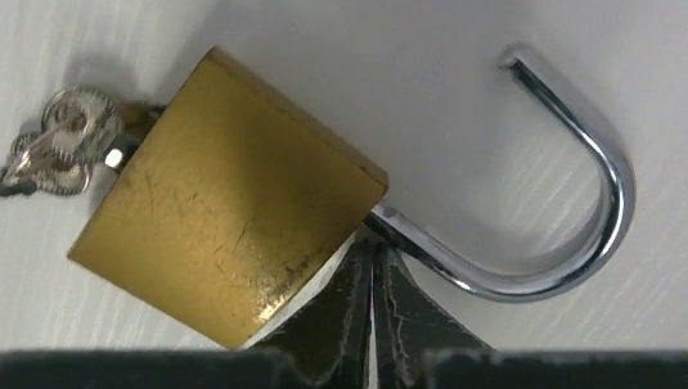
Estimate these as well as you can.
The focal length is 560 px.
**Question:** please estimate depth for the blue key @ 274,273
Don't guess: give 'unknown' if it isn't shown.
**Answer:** unknown

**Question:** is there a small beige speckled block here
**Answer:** nope

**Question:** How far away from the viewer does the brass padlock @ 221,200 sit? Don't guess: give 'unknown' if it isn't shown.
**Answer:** 12.9 cm

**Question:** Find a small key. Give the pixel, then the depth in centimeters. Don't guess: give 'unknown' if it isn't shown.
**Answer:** 49,155, 14.2 cm

